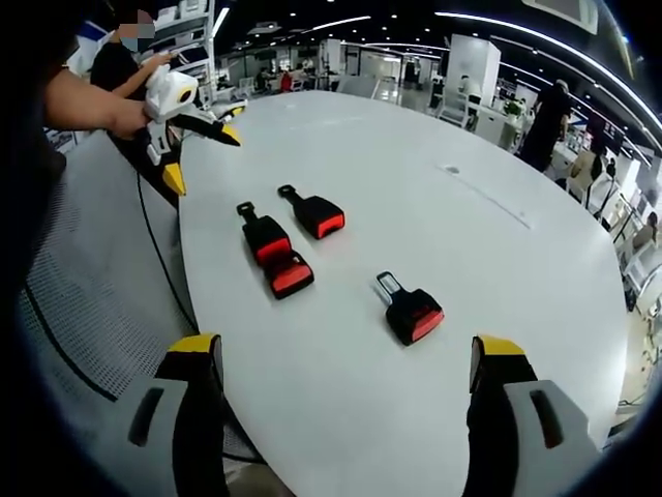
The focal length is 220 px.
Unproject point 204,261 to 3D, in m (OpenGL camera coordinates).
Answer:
(-0.191, -0.019, -0.271)

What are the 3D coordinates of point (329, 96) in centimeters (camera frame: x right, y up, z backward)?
(-5.5, 95.3, -114.6)

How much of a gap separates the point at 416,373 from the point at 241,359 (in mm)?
175

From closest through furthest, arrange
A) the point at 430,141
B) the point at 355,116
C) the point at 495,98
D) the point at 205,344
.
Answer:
1. the point at 205,344
2. the point at 430,141
3. the point at 355,116
4. the point at 495,98

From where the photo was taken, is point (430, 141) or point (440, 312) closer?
point (440, 312)

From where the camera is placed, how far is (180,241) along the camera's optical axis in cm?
30.1

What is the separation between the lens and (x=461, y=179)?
0.49 metres

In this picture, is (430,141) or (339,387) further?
(430,141)

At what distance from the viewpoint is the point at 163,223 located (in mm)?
303

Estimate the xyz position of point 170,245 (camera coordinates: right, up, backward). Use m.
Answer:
(-0.278, 0.004, -0.285)

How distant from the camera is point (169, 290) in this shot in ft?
0.74

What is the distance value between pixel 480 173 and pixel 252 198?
62.5 centimetres

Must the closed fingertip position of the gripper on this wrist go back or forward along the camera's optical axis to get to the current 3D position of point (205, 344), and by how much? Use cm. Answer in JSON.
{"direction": "back", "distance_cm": 4.5}

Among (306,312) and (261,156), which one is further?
(261,156)

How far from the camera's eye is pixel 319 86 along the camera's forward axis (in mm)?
3093

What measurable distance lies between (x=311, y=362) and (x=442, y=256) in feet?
0.75

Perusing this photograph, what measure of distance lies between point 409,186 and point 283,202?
0.25 meters

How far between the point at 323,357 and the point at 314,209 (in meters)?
0.20

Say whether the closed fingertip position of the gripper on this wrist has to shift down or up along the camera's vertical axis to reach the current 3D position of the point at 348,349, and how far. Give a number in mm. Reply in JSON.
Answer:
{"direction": "down", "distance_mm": 39}

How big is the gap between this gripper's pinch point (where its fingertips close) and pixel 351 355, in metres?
0.08

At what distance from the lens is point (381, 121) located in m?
0.77

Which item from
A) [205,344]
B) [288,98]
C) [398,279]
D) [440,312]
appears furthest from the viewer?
[288,98]

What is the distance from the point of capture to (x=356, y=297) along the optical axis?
0.25 meters

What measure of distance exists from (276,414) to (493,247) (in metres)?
0.40

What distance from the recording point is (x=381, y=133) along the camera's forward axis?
66.1 cm

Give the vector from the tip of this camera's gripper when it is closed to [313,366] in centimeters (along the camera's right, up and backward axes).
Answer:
(-2.7, -5.1, -6.3)

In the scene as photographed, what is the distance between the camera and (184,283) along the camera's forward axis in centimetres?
25.0
